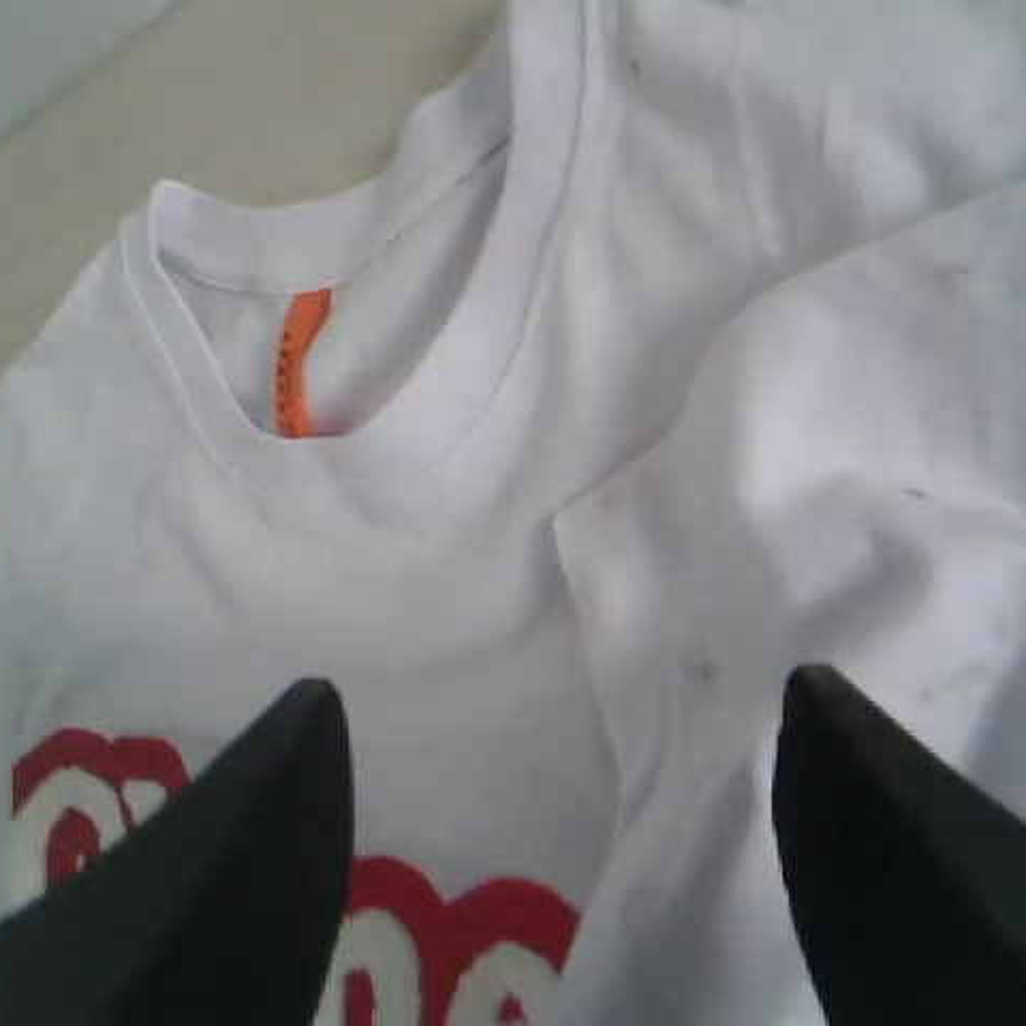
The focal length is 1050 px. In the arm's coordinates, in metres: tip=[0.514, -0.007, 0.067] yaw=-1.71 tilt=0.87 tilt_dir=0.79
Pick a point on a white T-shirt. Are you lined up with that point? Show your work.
White T-shirt: pixel (646, 165)
Where the gripper would land if lowered vertically: (813, 727)
Error right in the picture ~ -0.030 m
Error up in the picture ~ 0.096 m
Picture right, in the arm's axes = (cos(yaw), sin(yaw)) = (cos(-1.71), sin(-1.71)) = (-0.139, -0.990)
Picture up, in the arm's axes = (-sin(yaw), cos(yaw)) = (0.990, -0.139)
Move = error right * picture right + error up * picture up = -0.030 * (-0.139, -0.990) + 0.096 * (0.990, -0.139) = (0.099, 0.016) m
New position = tip + move = (0.514, -0.007) + (0.099, 0.016) = (0.613, 0.009) m
Length of the move = sqrt(0.099**2 + 0.016**2) = 0.100 m
Lined up (within 0.02 m)? 0.100 >= 0.02, so no
